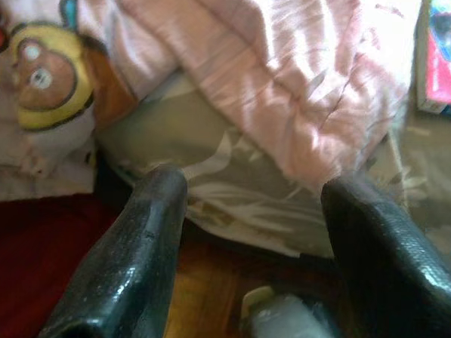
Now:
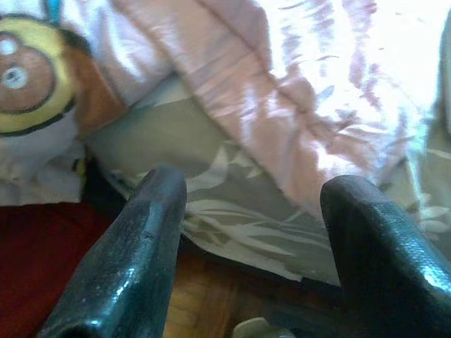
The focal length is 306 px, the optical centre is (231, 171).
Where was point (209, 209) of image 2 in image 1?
[214, 192]
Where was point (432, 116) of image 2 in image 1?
[409, 97]
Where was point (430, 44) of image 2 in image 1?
[407, 34]
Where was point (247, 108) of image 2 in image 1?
[247, 97]
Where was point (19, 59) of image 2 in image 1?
[44, 62]
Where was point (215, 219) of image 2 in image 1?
[220, 201]
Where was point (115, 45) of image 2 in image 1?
[126, 45]
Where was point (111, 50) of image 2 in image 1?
[123, 50]
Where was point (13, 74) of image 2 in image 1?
[39, 76]
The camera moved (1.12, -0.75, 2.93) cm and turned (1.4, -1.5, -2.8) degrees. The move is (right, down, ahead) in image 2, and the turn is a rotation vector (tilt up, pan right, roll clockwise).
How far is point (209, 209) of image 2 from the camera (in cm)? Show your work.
Same point in image 1: (214, 192)
Lens distortion: small
Corrected for the turn = (214, 192) rotated by (-1.4, 1.5, 2.8) degrees = (221, 199)
Shift in x = 221 - 209 = 12 px
Pixels from centre = 221 - 231 = -10 px
Depth = (focal length · move right - pixels from centre · move ahead) / shift = (306 · 1.12 - (-10) · 2.93) / 12 = (342.72 - (-29.3)) / 12 = 372.02 / 12 = 31.0 cm
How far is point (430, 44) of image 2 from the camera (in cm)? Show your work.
Same point in image 1: (407, 34)
Lens distortion: too large to triangulate
Depth ≈ 24.7 cm
